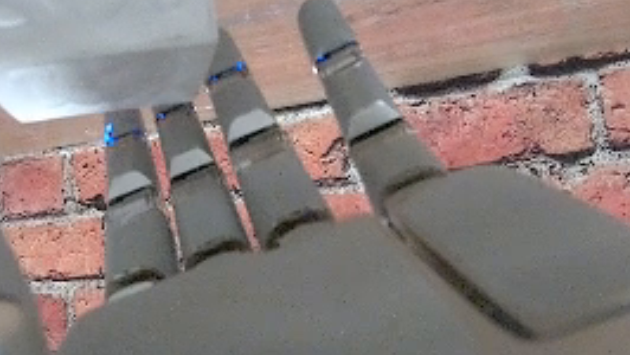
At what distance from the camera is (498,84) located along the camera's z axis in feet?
1.710

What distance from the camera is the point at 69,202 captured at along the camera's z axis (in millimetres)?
525

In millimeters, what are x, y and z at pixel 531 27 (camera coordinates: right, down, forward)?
(129, -90, 384)

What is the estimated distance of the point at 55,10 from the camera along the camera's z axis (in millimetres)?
95

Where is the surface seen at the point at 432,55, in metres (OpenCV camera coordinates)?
(0.078, -0.082, 0.417)

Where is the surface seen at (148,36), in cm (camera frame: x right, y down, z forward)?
(-3.3, -2.6, 10.0)

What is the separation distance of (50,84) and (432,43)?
0.313m

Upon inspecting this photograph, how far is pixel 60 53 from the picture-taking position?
0.310ft

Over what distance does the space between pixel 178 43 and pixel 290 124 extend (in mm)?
418

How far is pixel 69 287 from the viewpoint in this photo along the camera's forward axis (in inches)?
20.69

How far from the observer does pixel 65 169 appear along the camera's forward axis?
525mm

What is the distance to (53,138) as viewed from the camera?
46.8 cm

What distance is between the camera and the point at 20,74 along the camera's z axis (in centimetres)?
9.4

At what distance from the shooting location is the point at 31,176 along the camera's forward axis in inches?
20.71
